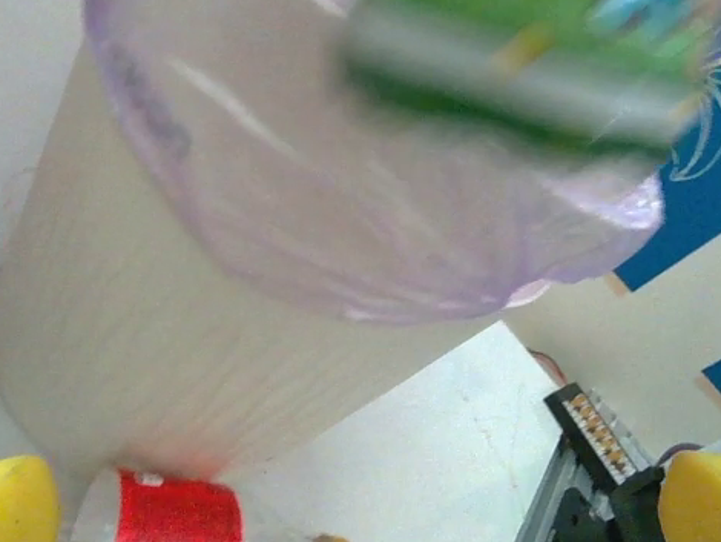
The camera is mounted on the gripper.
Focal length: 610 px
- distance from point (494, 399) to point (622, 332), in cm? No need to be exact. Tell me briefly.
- ~24 cm
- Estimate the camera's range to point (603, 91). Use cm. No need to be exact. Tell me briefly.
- Maybe 14 cm.
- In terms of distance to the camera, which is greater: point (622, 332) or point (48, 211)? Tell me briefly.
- Point (622, 332) sits farther back.
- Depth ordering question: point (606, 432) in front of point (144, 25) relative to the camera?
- nope
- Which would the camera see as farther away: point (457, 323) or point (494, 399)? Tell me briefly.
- Point (494, 399).
